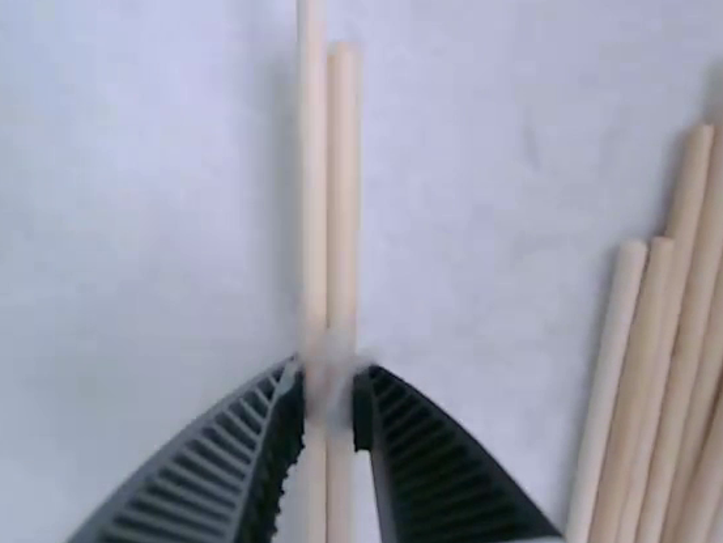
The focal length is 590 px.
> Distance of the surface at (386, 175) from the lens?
It's about 5.5 inches away.
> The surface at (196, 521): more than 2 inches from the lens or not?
Yes
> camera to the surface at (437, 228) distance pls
The depth is 5.6 inches.
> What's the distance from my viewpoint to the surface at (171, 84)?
I'd estimate 5.1 inches.
